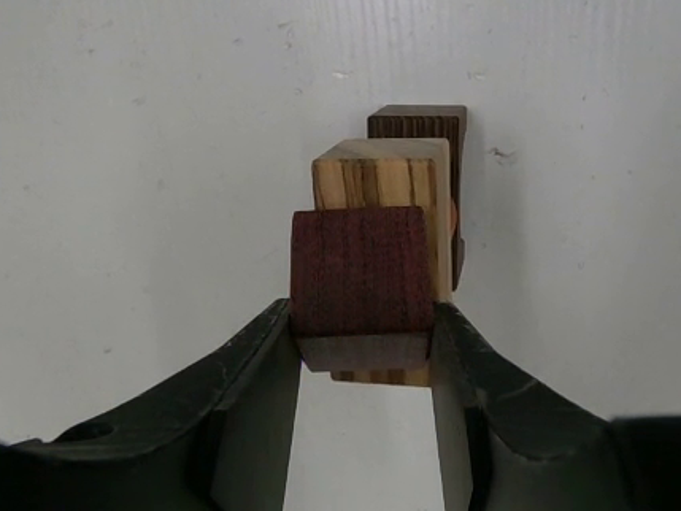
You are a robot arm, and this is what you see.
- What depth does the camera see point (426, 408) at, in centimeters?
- 26.1cm.
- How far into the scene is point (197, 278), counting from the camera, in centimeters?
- 26.8cm.
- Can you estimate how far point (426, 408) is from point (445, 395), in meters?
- 0.158m.
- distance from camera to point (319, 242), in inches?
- 5.5in.
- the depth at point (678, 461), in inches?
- 1.2in.
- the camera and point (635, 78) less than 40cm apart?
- Yes.
